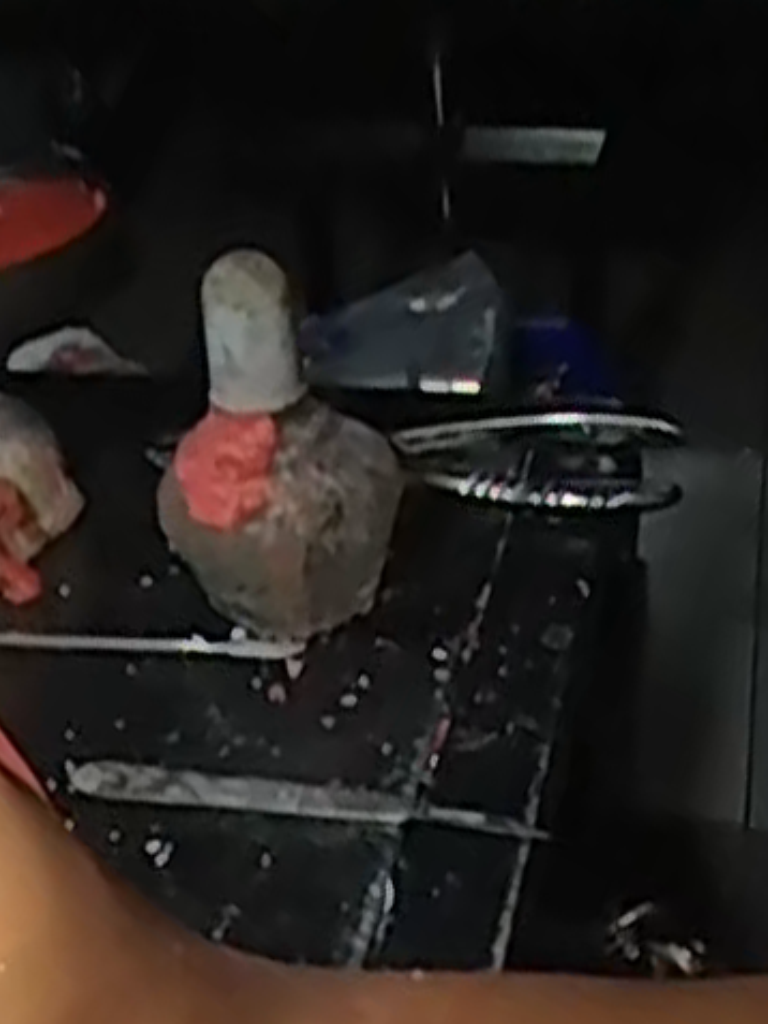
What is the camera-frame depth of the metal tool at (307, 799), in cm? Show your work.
Opposite edges: (66, 785), (546, 831)
Physical size parallel to the image plane ~ 13.9 cm
Size in the image = sqrt((546 - 66)**2 + (831 - 785)**2) = 482 px
Focal length ~ 1590 px
Depth = focal length * physical size / size in the image = 1590 * 13.9 / 482 = 45.9 cm
